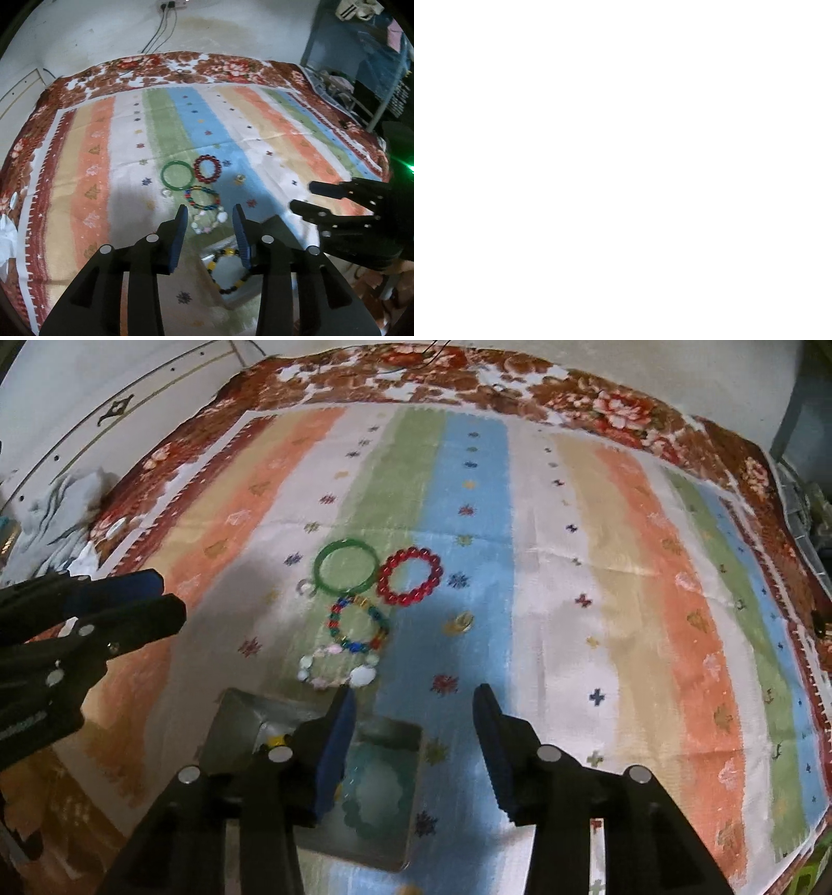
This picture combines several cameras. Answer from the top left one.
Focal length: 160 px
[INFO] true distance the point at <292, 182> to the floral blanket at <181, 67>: 0.83 meters
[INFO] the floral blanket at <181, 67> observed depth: 0.76 meters
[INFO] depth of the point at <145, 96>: 0.54 meters
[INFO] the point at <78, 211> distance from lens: 0.24 meters
